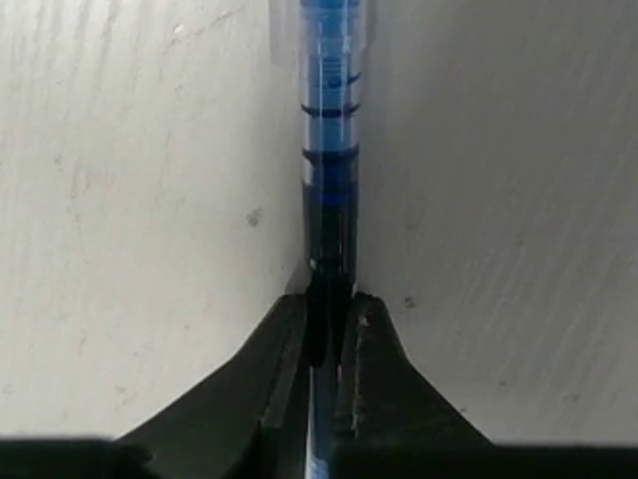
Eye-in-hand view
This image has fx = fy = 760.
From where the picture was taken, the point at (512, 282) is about 14.8 cm away.
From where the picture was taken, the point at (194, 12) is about 12.2 cm away.
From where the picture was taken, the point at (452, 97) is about 12.8 cm away.
